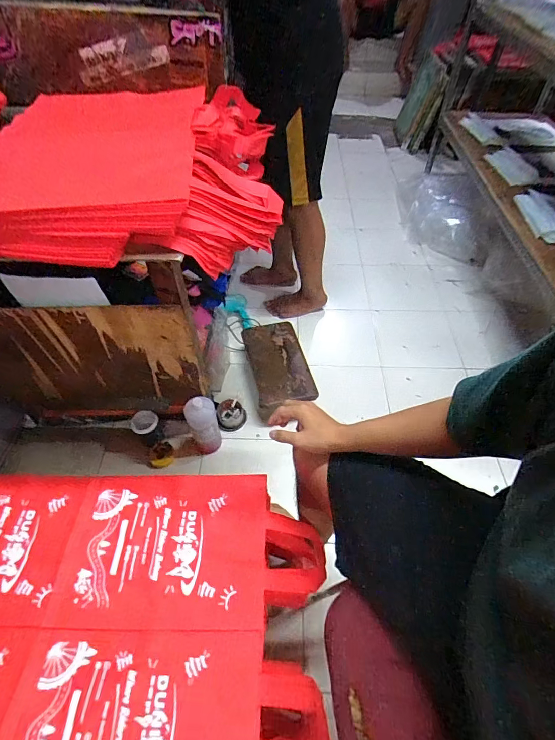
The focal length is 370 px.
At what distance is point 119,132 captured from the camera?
623 millimetres

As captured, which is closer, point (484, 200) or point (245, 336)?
point (245, 336)

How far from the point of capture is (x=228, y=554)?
2.169ft

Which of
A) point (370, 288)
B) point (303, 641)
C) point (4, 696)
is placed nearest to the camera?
point (4, 696)

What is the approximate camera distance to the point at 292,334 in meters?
1.376

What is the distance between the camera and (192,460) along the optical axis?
117.7 cm

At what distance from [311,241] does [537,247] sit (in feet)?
2.516

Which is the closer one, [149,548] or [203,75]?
[149,548]

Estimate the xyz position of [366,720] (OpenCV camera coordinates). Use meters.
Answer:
(0.110, 0.435, 0.462)

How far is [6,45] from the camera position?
786 millimetres

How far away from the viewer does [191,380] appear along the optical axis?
102.4 centimetres

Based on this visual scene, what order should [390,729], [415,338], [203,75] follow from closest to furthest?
[390,729]
[203,75]
[415,338]

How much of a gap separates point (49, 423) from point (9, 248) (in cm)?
86.9

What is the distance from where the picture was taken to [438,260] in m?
1.828

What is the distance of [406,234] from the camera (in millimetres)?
1888

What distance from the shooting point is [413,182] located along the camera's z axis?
2180mm

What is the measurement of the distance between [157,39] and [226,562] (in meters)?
1.033

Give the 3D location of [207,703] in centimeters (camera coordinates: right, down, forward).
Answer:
(-10.2, 49.0, 54.7)

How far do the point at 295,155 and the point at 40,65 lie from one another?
24.59 inches

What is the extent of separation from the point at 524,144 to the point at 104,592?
7.001 feet

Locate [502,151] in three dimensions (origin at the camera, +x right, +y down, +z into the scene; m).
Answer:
(0.938, -0.913, 1.553)

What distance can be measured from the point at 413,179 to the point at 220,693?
2.469m
